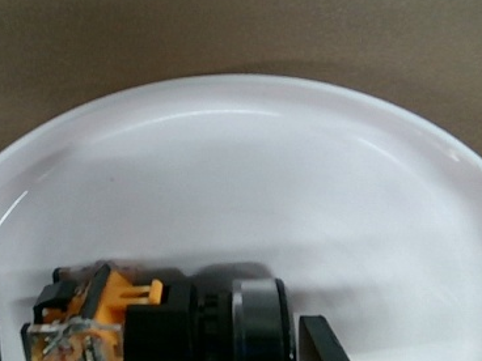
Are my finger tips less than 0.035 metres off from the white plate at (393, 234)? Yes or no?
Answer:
no
